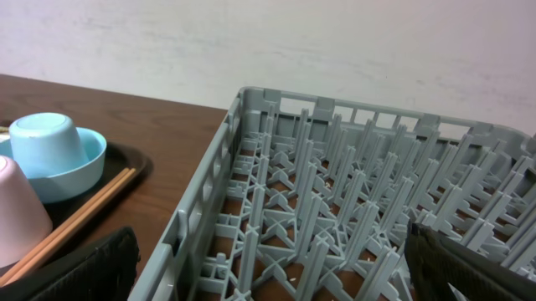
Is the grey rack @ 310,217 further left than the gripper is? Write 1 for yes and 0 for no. 0
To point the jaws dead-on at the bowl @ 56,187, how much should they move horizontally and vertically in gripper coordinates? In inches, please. 9.1 in to the left, 3.6 in down
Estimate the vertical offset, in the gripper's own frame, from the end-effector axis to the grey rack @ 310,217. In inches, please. 4.1 in down
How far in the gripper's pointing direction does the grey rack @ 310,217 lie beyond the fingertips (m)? 0.147 m
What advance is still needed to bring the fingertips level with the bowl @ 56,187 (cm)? 17.8 cm
